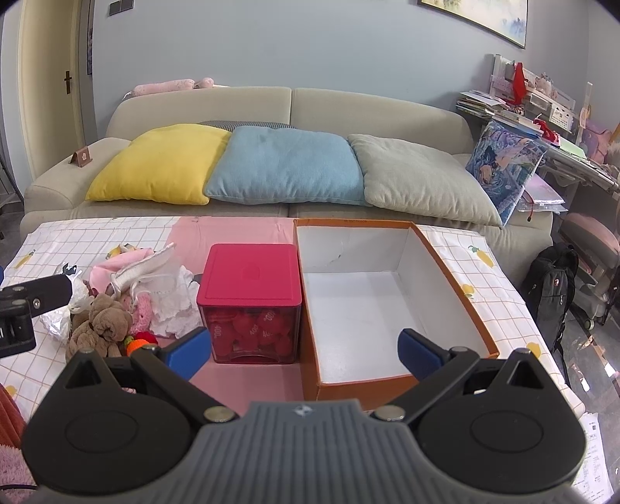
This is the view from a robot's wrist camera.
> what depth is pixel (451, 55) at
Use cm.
118.5 centimeters
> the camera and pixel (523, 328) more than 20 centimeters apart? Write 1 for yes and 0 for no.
1
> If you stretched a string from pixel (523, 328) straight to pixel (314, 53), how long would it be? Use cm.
148.4 centimeters
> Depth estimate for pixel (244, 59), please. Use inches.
47.9 inches
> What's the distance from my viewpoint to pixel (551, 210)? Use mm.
805 millimeters
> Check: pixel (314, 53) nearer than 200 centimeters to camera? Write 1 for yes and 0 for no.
1
